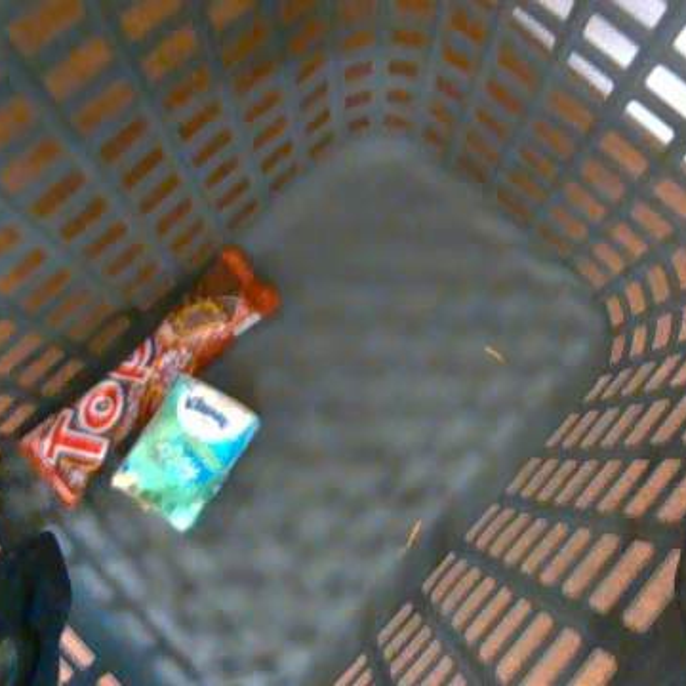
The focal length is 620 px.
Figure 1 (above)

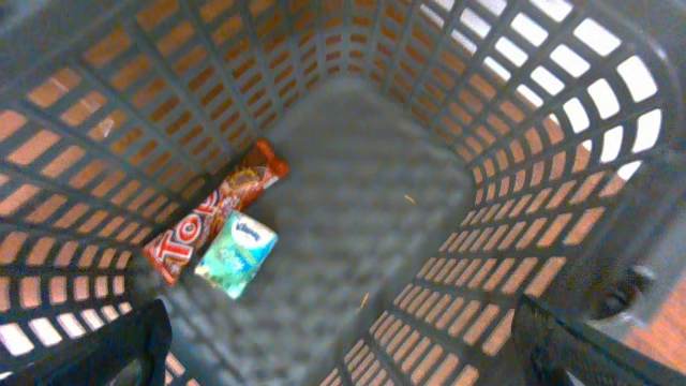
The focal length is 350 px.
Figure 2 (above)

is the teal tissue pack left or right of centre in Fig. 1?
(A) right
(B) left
(B)
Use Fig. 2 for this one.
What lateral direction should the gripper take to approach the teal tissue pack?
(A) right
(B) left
(B)
